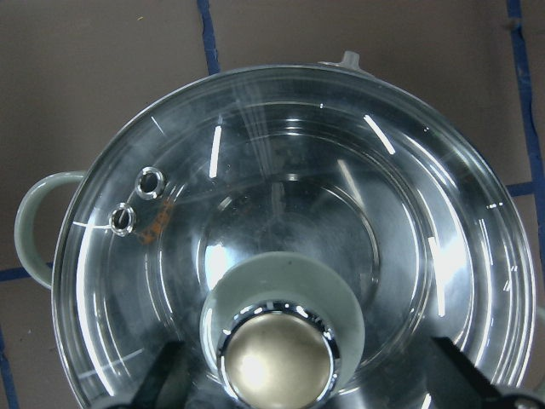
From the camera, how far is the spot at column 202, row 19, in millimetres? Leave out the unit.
324
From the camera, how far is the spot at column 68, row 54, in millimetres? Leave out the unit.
333
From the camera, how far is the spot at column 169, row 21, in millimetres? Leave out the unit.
326
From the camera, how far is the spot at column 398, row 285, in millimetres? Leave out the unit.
258
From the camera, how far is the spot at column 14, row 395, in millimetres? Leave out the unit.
361
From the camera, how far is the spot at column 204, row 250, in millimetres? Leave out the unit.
276
